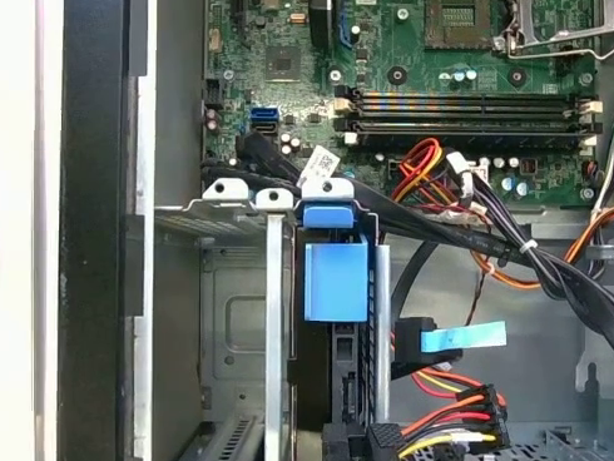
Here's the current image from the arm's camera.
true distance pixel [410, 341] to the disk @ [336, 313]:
2.7 centimetres
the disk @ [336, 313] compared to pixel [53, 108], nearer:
The disk @ [336, 313]
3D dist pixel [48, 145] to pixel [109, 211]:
22.1 centimetres
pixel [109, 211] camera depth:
15.3 centimetres
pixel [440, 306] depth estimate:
31.8 centimetres
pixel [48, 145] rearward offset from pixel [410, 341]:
18.6 centimetres
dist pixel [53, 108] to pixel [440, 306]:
28.7 centimetres
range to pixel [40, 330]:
33.0 centimetres
